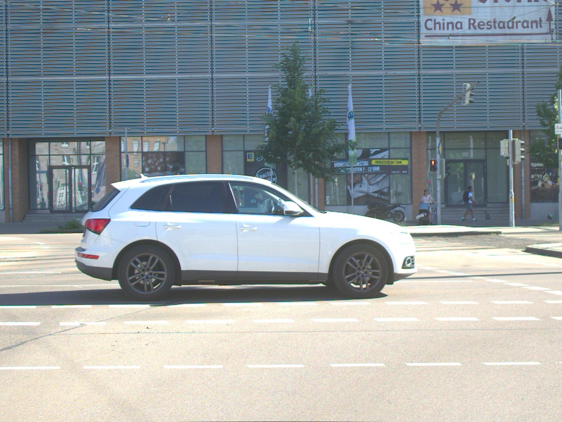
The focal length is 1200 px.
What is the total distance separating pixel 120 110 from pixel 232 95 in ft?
19.5

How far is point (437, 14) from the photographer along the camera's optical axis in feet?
204

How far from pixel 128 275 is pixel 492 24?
162 feet

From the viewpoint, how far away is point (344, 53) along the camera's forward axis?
62.3m

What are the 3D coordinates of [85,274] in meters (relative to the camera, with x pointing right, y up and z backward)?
(-2.49, -0.80, -15.31)

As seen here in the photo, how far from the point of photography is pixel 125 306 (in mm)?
14822

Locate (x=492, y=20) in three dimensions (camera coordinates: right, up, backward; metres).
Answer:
(10.87, 9.70, -62.02)

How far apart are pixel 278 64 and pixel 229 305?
48.2 meters

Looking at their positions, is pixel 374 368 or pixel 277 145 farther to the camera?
pixel 277 145

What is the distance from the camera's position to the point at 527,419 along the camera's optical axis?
8202mm

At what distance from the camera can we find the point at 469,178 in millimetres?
64909

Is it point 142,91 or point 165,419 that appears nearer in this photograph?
point 165,419

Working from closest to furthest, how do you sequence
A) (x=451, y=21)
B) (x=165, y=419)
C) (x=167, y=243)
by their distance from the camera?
1. (x=165, y=419)
2. (x=167, y=243)
3. (x=451, y=21)

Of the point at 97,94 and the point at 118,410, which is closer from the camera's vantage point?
the point at 118,410

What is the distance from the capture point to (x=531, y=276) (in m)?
19.5

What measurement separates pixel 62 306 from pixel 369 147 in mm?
48777

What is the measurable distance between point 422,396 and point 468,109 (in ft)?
178

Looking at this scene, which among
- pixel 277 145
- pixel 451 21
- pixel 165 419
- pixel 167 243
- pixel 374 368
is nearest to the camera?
pixel 165 419

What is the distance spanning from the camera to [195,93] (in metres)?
62.7

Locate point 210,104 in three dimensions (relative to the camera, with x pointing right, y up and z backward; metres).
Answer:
(-3.69, 5.49, -62.53)

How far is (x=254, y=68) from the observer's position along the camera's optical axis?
62.5 meters

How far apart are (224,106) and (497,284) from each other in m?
45.4

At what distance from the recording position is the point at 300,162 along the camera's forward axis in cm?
5462
